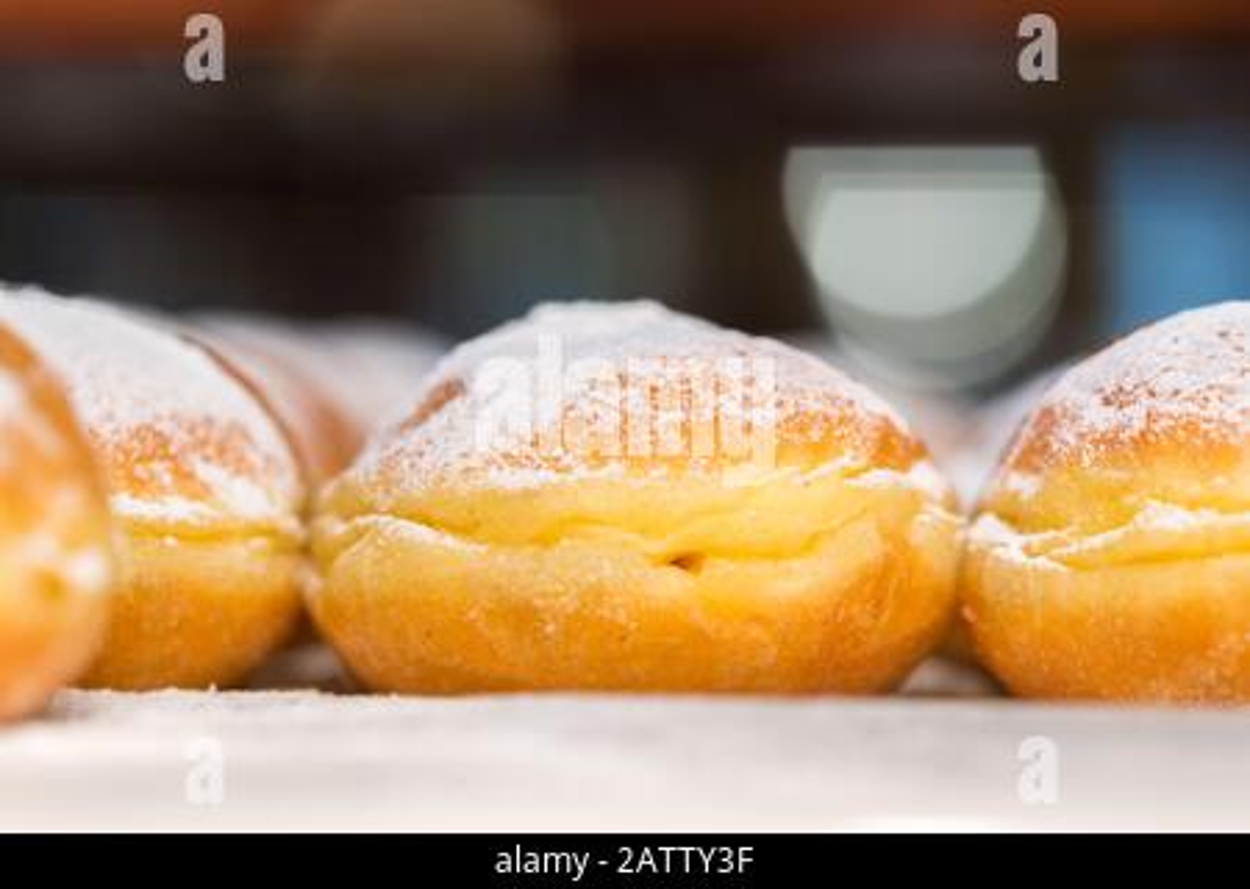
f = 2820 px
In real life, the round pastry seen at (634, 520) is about 89mm long.
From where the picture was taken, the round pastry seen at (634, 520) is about 387mm away.
